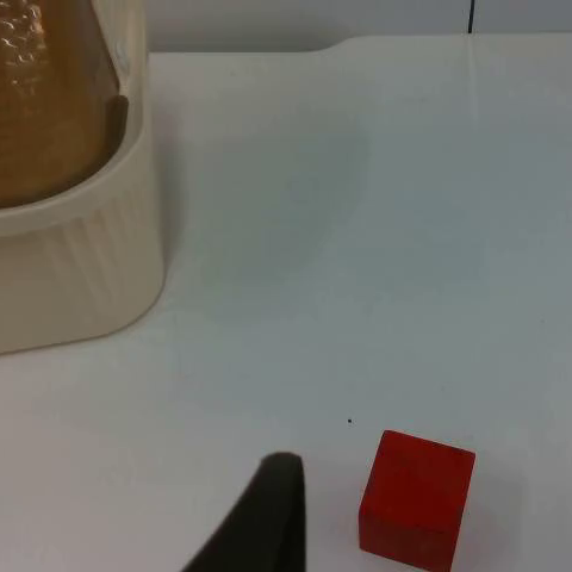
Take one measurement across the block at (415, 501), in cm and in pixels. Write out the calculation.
Real size ≈ 4.7 cm
Opposite edges: (364, 490), (462, 512)
Size in pixels = sqrt((462 - 364)^2 + (512 - 490)^2) = 100 px
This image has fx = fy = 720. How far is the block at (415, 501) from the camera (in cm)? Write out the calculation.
Depth = focal length * real size / size in pixels = 720 * 4.7 / 100 = 33.8 cm
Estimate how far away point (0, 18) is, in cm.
36.5
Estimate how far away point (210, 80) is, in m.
0.704
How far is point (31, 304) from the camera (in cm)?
44.3
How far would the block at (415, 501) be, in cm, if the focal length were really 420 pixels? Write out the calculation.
Depth = focal length * real size / size in pixels = 420 * 4.7 / 100 = 19.7 cm
